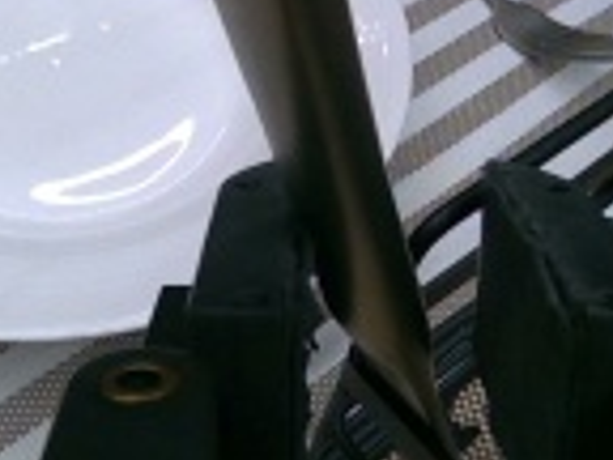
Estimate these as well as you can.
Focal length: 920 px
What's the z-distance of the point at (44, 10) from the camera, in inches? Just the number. 11.9
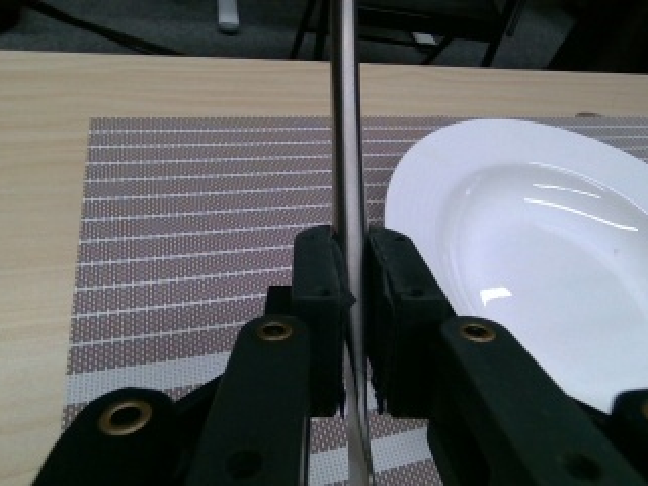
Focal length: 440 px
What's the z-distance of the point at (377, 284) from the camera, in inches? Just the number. 3.5
